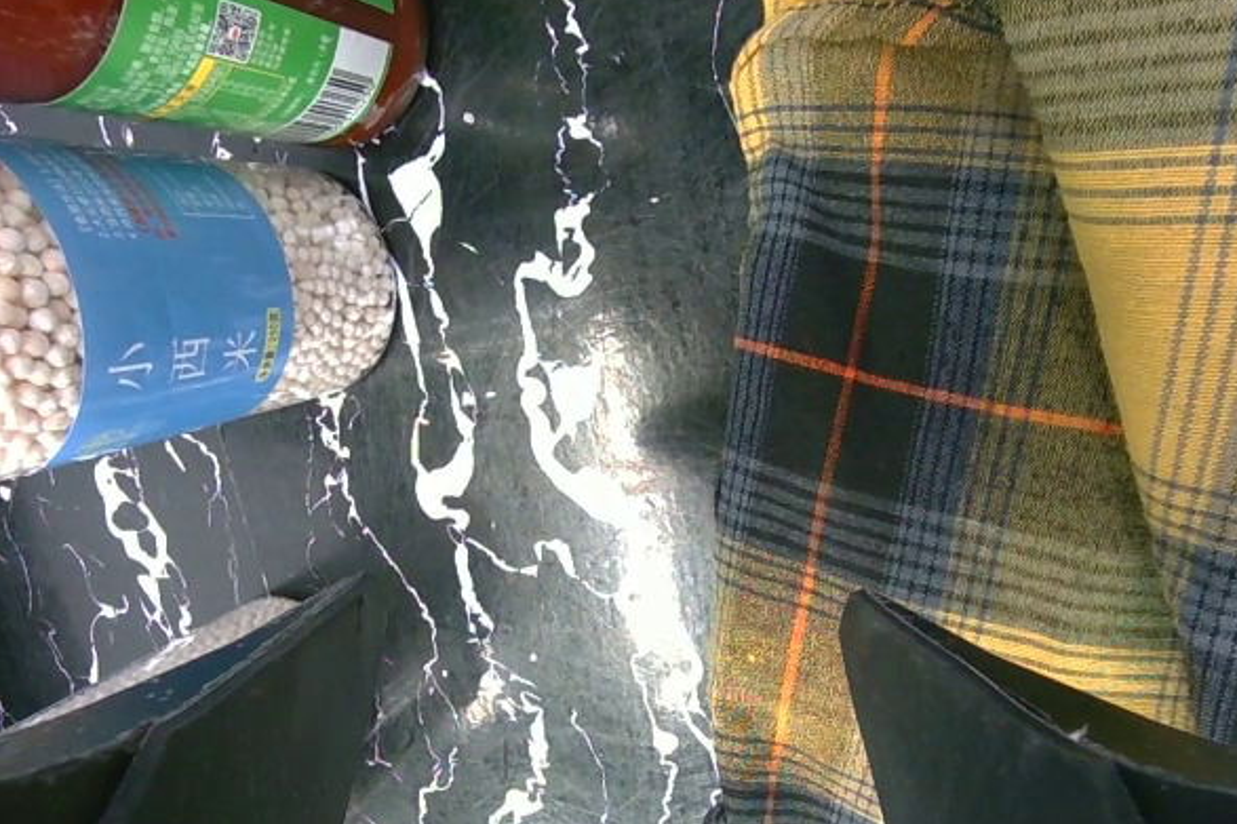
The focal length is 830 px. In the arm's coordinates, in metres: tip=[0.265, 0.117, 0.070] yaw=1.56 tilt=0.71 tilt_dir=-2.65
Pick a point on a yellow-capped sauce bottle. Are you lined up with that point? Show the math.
Yellow-capped sauce bottle: pixel (275, 62)
Going straight down, the gripper lands at: (699, 521)
Gap right in the picture ≈ -0.067 m
Gap up in the picture ≈ 0.098 m
Picture right, in the arm's axes = (cos(yaw), sin(yaw)) = (cos(1.56), sin(1.56)) = (0.011, 1.000)
Picture up, in the arm's axes = (-sin(yaw), cos(yaw)) = (-1.000, 0.011)
Move = gap right × picture right + gap up × picture up = -0.067 × (0.011, 1.000) + 0.098 × (-1.000, 0.011) = (-0.099, -0.066) m
Target = tip + move = (0.265, 0.117) + (-0.099, -0.066) = (0.166, 0.051) m
Length of the move = √((-0.099)² + (-0.066)²) = 0.119 m
Lined up (within 0.02 m)? 0.119 ≥ 0.02, so no
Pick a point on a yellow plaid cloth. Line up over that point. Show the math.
Yellow plaid cloth: pixel (987, 165)
Going straight down, the gripper lands at: (699, 521)
Gap right in the picture ≈ 0.057 m
Gap up in the picture ≈ 0.077 m
Picture right, in the arm's axes = (cos(yaw), sin(yaw)) = (cos(1.56), sin(1.56)) = (0.011, 1.000)
Picture up, in the arm's axes = (-sin(yaw), cos(yaw)) = (-1.000, 0.011)
Move = gap right × picture right + gap up × picture up = 0.057 × (0.011, 1.000) + 0.077 × (-1.000, 0.011) = (-0.076, 0.058) m
Target = tip + move = (0.265, 0.117) + (-0.076, 0.058) = (0.189, 0.175) m
Length of the move = √((-0.076)² + 0.058²) = 0.096 m
Lined up before the move (within 0.02 m)? 0.096 ≥ 0.02, so no
